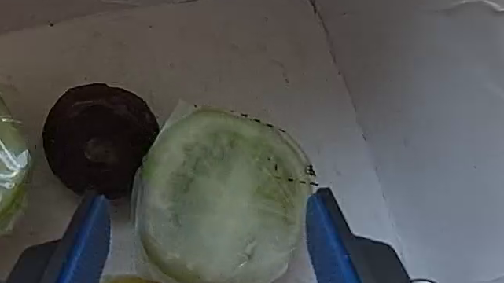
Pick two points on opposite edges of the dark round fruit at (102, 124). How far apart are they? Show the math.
Real size ≈ 3.9 cm
Edges: (71, 188), (120, 88)
Size in the image = √((120 - 71)² + (188 - 88)²) = 111 px
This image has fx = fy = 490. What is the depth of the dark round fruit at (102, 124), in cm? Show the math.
Depth = focal length × real size / size in the image = 490 × 3.9 / 111 = 17.2 cm
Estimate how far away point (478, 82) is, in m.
0.14
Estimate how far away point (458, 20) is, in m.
0.15
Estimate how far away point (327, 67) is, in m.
0.21
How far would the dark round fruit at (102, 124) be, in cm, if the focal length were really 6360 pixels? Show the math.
Depth = focal length × real size / size in the image = 6360 × 3.9 / 111 = 223.5 cm
